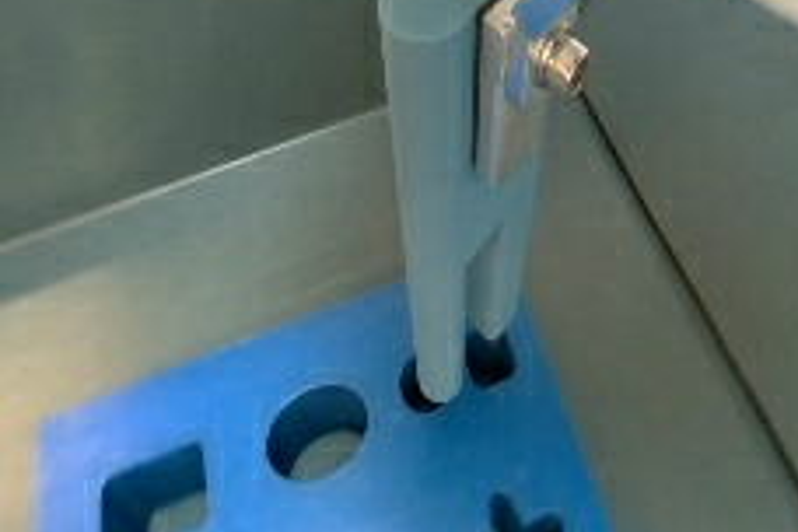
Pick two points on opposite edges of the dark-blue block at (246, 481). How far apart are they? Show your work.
Physical span ≈ 23.6 cm
Edges: (40, 481), (589, 481)
Apparent span = 589 - 40 = 549 px
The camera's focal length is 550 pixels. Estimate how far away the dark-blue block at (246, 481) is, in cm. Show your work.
Distance from the camera = focal length * physical span / apparent span = 550 * 23.6 / 549 = 23.6 cm
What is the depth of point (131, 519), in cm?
25.0
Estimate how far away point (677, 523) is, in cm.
27.9
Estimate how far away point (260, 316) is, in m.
0.32
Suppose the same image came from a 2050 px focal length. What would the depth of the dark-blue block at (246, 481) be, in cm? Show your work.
Distance from the camera = focal length * physical span / apparent span = 2050 * 23.6 / 549 = 88.1 cm
